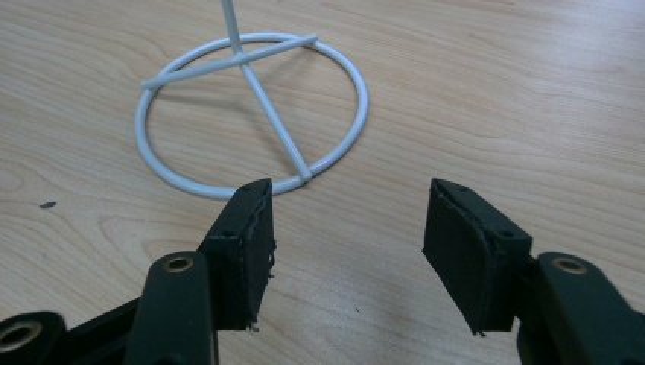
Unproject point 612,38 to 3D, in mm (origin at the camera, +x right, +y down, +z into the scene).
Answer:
(203, -100, 230)

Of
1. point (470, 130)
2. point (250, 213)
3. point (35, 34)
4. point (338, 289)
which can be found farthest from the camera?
point (35, 34)

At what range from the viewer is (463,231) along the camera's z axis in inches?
3.15

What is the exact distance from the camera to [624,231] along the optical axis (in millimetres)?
148

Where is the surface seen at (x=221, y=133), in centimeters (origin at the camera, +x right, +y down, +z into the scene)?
(-5.7, -2.8, 18.7)

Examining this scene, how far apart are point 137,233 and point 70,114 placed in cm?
10.3

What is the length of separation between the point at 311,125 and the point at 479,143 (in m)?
0.09

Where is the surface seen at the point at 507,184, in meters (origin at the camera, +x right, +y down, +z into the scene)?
(0.092, 0.001, 0.164)

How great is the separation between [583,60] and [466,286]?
22.2 cm

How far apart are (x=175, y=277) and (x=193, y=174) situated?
11.8 centimetres

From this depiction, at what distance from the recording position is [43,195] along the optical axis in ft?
0.54

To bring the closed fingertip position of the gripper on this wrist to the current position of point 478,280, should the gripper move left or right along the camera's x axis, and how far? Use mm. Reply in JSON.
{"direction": "right", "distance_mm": 27}

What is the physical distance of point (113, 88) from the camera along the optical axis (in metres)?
0.21

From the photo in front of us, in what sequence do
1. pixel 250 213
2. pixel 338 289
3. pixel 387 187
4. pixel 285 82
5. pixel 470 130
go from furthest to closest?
pixel 285 82 > pixel 470 130 > pixel 387 187 > pixel 338 289 > pixel 250 213

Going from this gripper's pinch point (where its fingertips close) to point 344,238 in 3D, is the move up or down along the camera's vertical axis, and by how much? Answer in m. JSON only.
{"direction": "down", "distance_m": 0.019}

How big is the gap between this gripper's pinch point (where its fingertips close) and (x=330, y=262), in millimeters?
42

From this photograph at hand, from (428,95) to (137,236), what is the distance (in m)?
0.18

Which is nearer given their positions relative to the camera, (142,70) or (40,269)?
(40,269)

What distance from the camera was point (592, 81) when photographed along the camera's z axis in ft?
0.67

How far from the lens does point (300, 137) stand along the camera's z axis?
0.604ft

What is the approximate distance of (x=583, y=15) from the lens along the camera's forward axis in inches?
9.72

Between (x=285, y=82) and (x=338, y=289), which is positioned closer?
(x=338, y=289)

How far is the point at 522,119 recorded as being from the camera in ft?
0.62

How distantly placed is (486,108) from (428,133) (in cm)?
4.2

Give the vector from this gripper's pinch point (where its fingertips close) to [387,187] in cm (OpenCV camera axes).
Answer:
(2.4, -0.4, 5.2)

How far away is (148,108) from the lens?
0.20m

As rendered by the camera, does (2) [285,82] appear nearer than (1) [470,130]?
No
